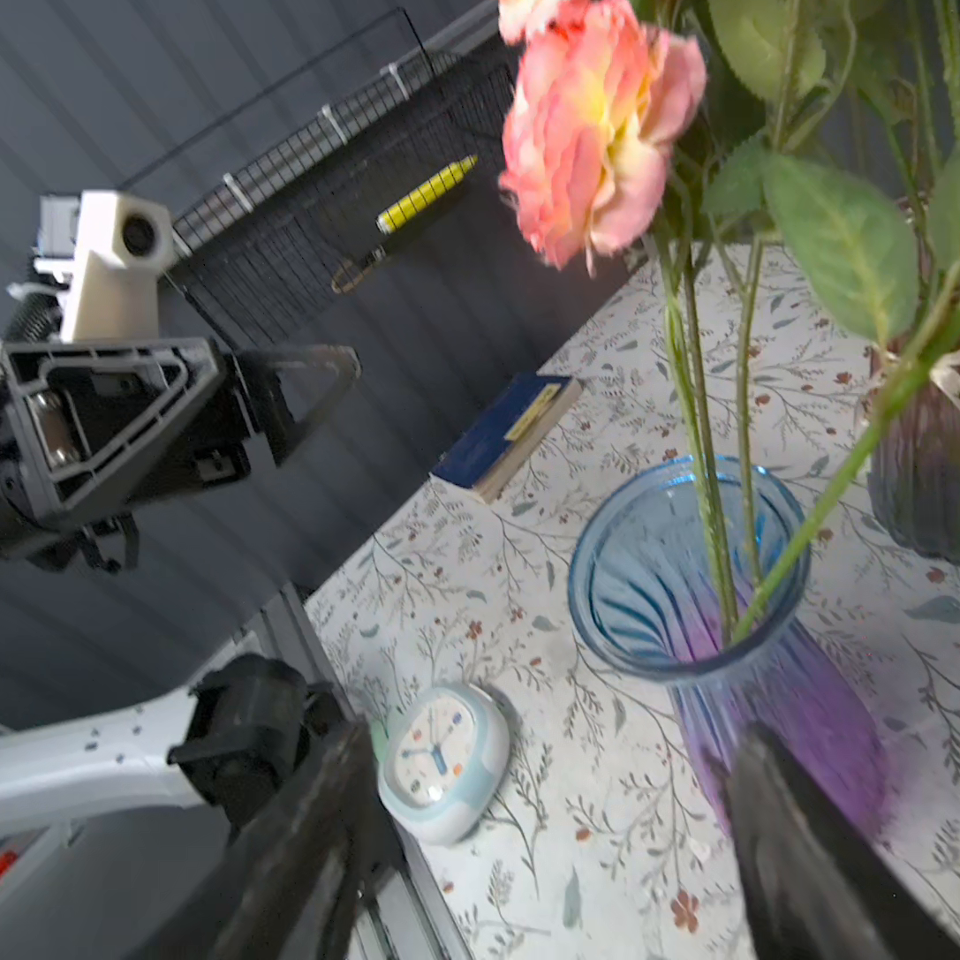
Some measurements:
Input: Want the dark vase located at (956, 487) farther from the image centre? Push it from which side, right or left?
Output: Left
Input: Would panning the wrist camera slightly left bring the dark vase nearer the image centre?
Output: No
